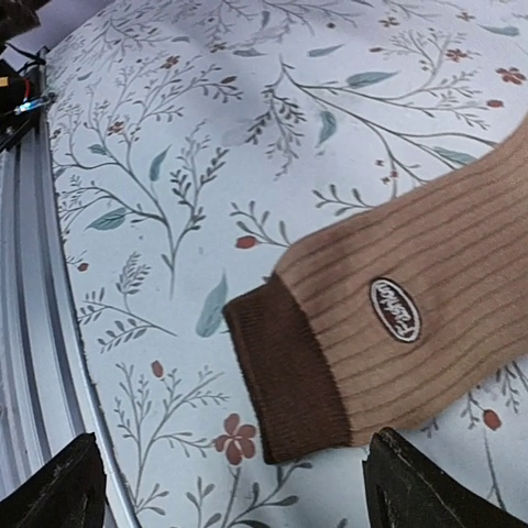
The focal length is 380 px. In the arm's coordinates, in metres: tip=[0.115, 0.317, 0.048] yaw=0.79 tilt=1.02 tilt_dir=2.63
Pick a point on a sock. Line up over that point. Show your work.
Sock: pixel (394, 308)
Where the gripper would land: (270, 453)
Error right in the image ≈ 0.048 m
Error up in the image ≈ 0.044 m
Image right, in the arm's axes = (cos(yaw), sin(yaw)) = (cos(0.79), sin(0.79)) = (0.704, 0.710)
Image up, in the arm's axes = (-sin(yaw), cos(yaw)) = (-0.710, 0.704)
Move = error right × image right + error up × image up = 0.048 × (0.704, 0.710) + 0.044 × (-0.710, 0.704) = (0.003, 0.065) m
New position = tip + move = (0.115, 0.317) + (0.003, 0.065) = (0.118, 0.382) m
Length of the move = √(0.003² + 0.065²) = 0.065 m
Already lined up (within 0.02 m)? 0.065 ≥ 0.02, so no
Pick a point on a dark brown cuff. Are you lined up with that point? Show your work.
Dark brown cuff: pixel (293, 391)
Where the gripper would land: (270, 453)
Error right in the image ≈ 0.009 m
Error up in the image ≈ 0.020 m
Image right, in the arm's axes = (cos(yaw), sin(yaw)) = (cos(0.79), sin(0.79)) = (0.704, 0.710)
Image up, in the arm's axes = (-sin(yaw), cos(yaw)) = (-0.710, 0.704)
Move = error right × image right + error up × image up = 0.009 × (0.704, 0.710) + 0.020 × (-0.710, 0.704) = (-0.008, 0.020) m
New position = tip + move = (0.115, 0.317) + (-0.008, 0.020) = (0.107, 0.337) m
Length of the move = √((-0.008)² + 0.020²) = 0.022 m
Lined up (within 0.02 m)? 0.022 ≥ 0.02, so no
